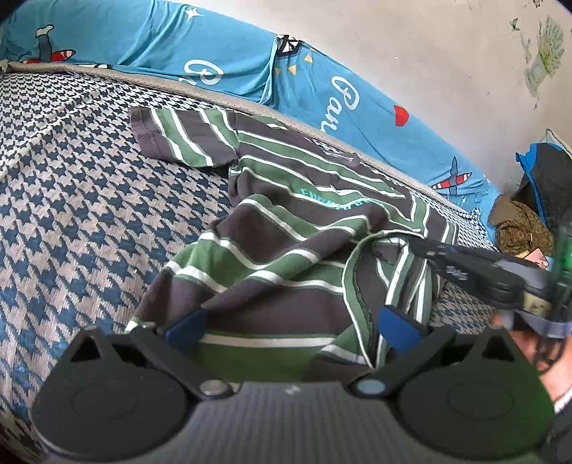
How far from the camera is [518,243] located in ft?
2.026

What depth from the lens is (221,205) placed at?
0.819 feet

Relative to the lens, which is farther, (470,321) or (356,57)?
(356,57)

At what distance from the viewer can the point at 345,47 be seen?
51.3cm

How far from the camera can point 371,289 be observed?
0.807ft

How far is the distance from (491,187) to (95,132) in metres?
1.123

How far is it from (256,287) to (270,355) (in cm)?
4.6

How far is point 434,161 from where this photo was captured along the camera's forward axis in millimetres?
668

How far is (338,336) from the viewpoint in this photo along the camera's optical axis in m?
0.186

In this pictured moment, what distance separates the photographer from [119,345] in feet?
0.245

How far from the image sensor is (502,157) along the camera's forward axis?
853 mm

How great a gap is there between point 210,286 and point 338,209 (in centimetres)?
22.7

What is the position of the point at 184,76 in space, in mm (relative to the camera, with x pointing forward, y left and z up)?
(398, 203, 318)

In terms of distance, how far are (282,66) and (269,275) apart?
449mm

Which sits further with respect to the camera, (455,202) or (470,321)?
(455,202)

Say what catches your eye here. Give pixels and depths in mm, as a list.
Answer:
- blue printed sheet (228,46): 392 mm
- houndstooth bed cover (72,199): 159 mm

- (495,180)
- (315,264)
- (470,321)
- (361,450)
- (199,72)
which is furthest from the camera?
(495,180)

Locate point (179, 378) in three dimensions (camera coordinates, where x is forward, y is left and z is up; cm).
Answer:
(6.3, 3.1, -3.7)
